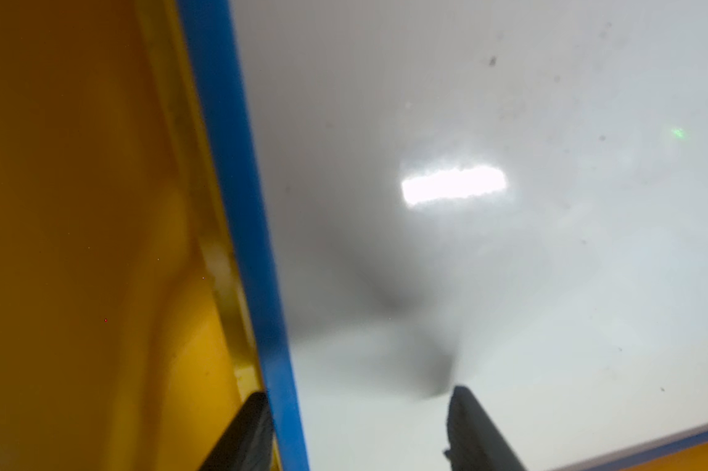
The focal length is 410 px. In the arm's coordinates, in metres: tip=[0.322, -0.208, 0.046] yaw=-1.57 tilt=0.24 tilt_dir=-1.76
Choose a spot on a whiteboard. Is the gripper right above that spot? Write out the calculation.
Whiteboard: pixel (617, 100)
Going straight down, the gripper lands at: (358, 391)
Gap right in the picture ≈ 0.042 m
Gap up in the picture ≈ 0.068 m
Picture right, in the arm's axes = (cos(yaw), sin(yaw)) = (cos(-1.57), sin(-1.57)) = (0.001, -1.000)
Picture up, in the arm's axes = (-sin(yaw), cos(yaw)) = (1.000, 0.001)
Move = gap right · picture right + gap up · picture up = 0.042 · (0.001, -1.000) + 0.068 · (1.000, 0.001) = (0.068, -0.042) m
Target = tip + move = (0.322, -0.208) + (0.068, -0.042) = (0.390, -0.250) m
Length of the move = √(0.068² + (-0.042)²) = 0.080 m
Lined up (within 0.02 m)? 0.080 ≥ 0.02, so no
